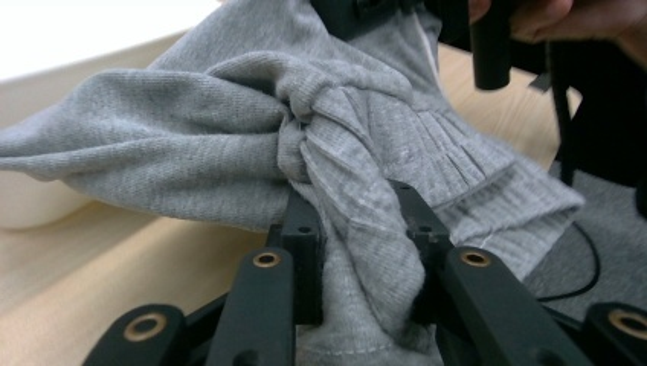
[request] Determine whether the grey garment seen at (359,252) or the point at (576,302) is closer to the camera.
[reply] Between the grey garment seen at (359,252) and the point at (576,302), the one that comes first in depth is the grey garment seen at (359,252).
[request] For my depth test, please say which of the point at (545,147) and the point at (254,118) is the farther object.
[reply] Between the point at (545,147) and the point at (254,118), the object deeper in the scene is the point at (545,147).
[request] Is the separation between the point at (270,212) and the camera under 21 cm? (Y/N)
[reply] Y.
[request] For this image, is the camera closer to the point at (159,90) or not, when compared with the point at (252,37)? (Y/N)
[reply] Y.
